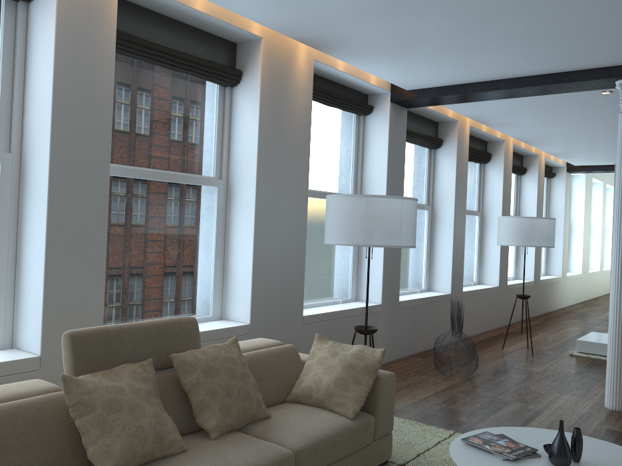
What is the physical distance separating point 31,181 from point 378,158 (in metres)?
3.88

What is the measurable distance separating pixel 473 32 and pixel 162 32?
2317 millimetres

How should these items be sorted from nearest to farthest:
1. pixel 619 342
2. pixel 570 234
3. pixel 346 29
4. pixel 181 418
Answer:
pixel 181 418, pixel 346 29, pixel 619 342, pixel 570 234

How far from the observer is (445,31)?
441 centimetres

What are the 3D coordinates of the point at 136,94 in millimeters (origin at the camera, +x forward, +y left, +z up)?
(4271, 1262, 1007)

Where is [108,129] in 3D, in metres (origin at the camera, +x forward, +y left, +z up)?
(3.68, 1.26, 0.64)

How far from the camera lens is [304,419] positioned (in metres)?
3.33

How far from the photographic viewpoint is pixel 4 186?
3.52 meters

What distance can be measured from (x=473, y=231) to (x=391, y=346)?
134 inches

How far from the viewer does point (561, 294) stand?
40.6 ft

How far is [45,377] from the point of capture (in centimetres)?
343

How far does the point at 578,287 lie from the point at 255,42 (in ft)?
37.2

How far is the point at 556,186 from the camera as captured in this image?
492 inches

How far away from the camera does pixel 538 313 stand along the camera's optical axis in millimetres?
11141

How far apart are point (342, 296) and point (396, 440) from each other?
7.99 ft

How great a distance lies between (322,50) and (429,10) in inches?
48.8

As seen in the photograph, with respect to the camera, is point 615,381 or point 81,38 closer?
point 81,38

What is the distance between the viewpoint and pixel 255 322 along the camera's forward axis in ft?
15.9

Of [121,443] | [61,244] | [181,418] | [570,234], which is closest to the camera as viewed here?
[121,443]

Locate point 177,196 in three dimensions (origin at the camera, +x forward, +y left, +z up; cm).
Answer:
(456, 103, 28)

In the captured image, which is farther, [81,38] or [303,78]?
[303,78]

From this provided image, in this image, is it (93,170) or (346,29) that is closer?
(93,170)

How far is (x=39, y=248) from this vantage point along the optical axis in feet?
11.3
